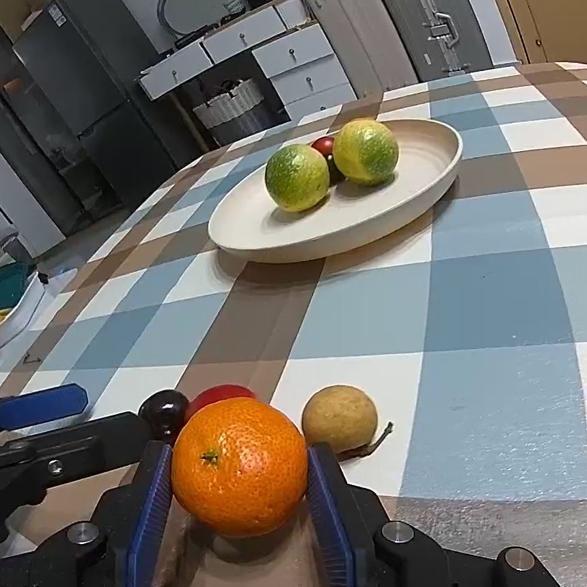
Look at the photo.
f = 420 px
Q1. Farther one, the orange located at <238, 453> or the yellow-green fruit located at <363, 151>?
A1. The yellow-green fruit is further.

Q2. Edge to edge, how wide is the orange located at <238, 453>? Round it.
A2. I'd say 4 centimetres.

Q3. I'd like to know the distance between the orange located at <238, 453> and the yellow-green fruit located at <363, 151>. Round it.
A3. That's roughly 23 centimetres.

